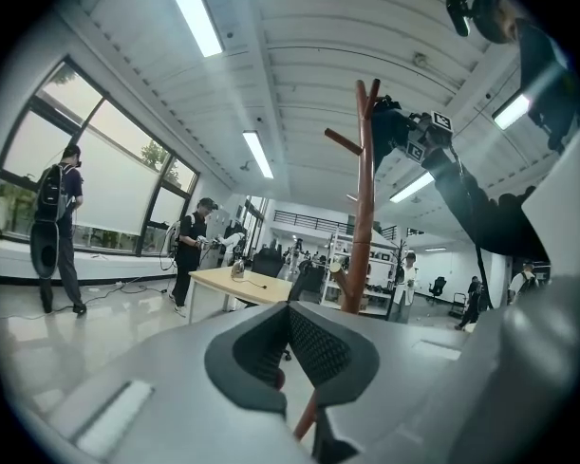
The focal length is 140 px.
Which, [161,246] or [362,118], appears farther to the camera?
[161,246]

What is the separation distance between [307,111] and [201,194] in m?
2.769

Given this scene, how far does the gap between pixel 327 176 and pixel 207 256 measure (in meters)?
3.196

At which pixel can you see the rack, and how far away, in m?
(364, 201), 0.248 m

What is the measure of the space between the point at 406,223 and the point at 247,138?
168.70 inches

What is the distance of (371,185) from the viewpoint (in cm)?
25.0

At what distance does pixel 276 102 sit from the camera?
1339mm

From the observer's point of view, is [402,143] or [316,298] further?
[316,298]

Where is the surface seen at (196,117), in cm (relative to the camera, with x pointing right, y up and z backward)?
(-142.9, 181.2, -163.1)

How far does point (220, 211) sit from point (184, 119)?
6.806 feet

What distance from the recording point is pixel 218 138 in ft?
6.974

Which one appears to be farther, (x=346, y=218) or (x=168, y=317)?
(x=346, y=218)

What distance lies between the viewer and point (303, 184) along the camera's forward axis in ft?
10.946

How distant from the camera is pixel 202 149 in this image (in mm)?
2453

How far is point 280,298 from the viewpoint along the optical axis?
1184mm

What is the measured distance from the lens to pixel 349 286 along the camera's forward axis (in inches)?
8.79

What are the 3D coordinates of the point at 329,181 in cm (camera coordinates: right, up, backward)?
(85.9, 108.5, -293.8)

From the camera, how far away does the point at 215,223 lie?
122.83 inches
